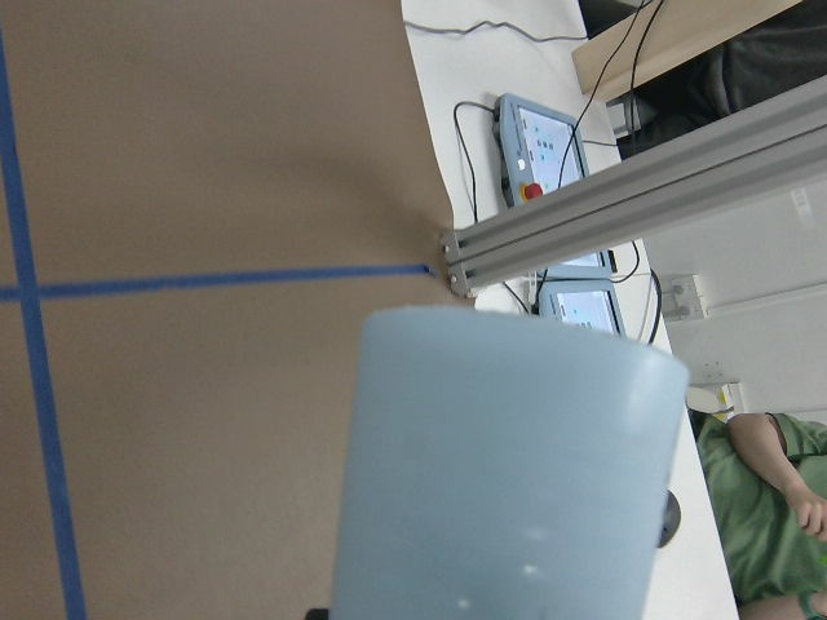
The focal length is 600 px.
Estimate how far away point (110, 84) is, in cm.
42.5
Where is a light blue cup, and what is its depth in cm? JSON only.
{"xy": [509, 457], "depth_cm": 10.4}
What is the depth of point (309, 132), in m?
0.541
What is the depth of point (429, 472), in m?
0.109
